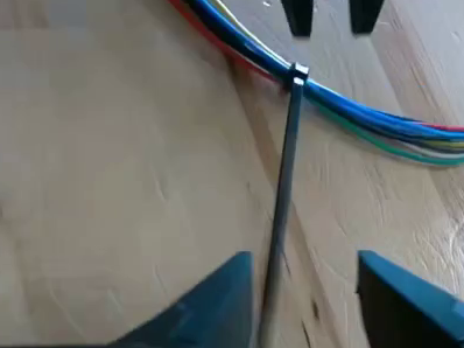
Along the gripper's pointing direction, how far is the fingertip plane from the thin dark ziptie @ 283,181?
5.2 centimeters

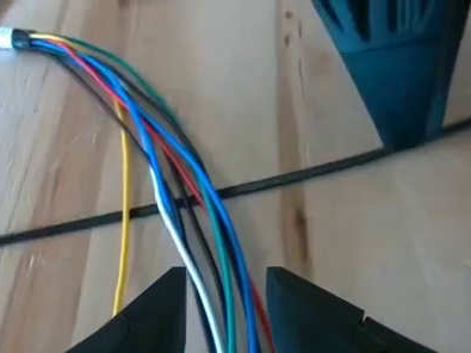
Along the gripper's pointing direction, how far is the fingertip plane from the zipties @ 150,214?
5.6 centimeters

